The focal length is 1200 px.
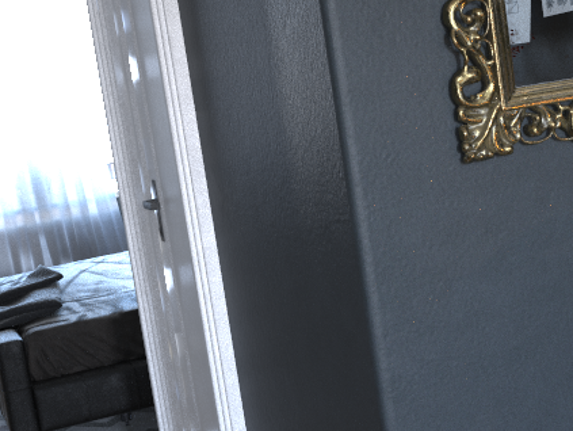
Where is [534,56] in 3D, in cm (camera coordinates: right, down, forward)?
(48, -31, 229)

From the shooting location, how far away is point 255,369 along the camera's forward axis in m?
3.13

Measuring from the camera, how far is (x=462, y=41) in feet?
7.33

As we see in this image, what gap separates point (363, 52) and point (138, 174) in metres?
2.06

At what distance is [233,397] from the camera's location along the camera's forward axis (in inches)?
131

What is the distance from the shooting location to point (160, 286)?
13.7 feet

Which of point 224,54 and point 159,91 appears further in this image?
point 159,91

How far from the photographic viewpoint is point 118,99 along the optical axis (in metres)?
4.12

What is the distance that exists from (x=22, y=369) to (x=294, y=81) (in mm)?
2857

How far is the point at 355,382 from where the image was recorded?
7.86 feet

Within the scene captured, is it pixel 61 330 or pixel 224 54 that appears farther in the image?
pixel 61 330

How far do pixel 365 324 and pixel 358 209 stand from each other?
226 mm

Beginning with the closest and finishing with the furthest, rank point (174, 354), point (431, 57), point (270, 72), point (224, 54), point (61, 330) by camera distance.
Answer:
point (431, 57) < point (270, 72) < point (224, 54) < point (174, 354) < point (61, 330)

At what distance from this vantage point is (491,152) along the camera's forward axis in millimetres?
2263

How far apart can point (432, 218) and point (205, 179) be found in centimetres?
111

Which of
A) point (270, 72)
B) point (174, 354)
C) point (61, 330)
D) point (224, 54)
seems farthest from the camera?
point (61, 330)

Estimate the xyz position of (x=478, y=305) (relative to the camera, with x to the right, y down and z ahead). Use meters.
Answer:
(0.37, 0.18, 2.32)

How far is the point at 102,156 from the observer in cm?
776

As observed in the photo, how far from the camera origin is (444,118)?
227 cm

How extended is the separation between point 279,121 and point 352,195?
392 mm

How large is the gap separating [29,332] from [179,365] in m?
1.12

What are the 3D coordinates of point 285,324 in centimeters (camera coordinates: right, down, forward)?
(0, 25, 280)
